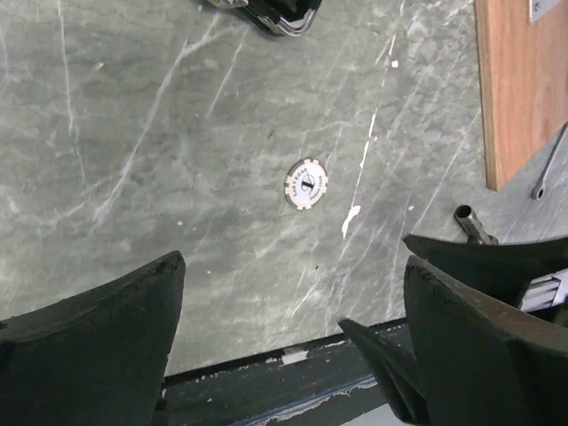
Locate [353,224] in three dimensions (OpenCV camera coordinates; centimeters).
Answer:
(6.3, 1.0, 34.0)

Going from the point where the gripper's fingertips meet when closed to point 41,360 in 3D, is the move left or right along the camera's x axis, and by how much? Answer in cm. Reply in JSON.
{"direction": "left", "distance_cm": 4.8}

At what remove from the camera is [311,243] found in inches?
12.56

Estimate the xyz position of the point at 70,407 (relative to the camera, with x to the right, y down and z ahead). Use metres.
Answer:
(-0.044, 0.040, 0.081)

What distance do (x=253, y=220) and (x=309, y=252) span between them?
6.6cm

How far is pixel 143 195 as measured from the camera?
231mm

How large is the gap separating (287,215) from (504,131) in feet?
0.931

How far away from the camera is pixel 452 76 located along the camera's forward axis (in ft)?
1.148

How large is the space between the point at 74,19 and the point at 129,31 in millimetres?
24

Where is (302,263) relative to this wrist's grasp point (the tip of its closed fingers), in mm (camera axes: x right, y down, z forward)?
(12, 23, 171)

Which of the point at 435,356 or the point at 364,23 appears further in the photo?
the point at 364,23

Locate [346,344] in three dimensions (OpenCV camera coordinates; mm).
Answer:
(65, 137, 393)

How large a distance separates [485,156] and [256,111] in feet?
0.999

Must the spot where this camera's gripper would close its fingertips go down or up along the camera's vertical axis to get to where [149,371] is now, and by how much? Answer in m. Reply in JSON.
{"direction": "down", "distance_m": 0.030}

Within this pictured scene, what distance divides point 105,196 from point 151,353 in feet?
0.416

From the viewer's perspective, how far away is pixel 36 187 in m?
0.200

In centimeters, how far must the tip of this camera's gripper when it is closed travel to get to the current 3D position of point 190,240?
12.6

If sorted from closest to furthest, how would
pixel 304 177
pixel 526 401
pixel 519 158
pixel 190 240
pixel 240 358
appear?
pixel 526 401, pixel 190 240, pixel 304 177, pixel 240 358, pixel 519 158

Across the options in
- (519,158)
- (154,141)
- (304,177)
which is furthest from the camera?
(519,158)

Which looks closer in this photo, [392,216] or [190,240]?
[190,240]

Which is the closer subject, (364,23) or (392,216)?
(364,23)

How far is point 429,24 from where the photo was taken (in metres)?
0.313

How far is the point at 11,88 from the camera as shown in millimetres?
182

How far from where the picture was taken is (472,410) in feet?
0.273

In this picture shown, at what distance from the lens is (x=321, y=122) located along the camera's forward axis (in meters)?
0.284

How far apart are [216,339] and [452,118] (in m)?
0.300

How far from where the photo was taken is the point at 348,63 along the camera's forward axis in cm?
28.0
